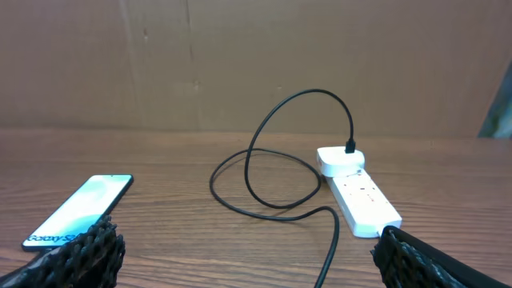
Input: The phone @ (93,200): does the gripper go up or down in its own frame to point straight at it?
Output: down
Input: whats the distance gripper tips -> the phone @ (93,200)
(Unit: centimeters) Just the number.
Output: 38.7
